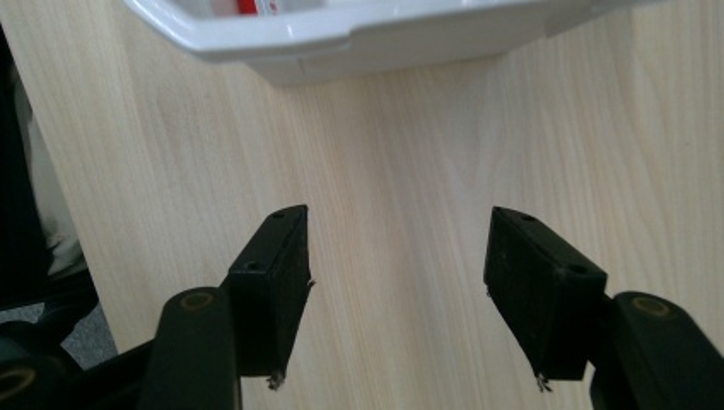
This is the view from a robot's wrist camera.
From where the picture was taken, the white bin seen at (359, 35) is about 10cm away.
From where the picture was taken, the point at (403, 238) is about 24cm away.
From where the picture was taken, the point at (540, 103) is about 23cm away.
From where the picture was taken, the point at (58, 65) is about 20cm away.
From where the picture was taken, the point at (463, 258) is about 25cm away.
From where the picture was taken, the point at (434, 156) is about 23cm away.
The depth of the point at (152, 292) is 23cm.
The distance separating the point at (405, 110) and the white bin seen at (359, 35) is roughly 13cm.
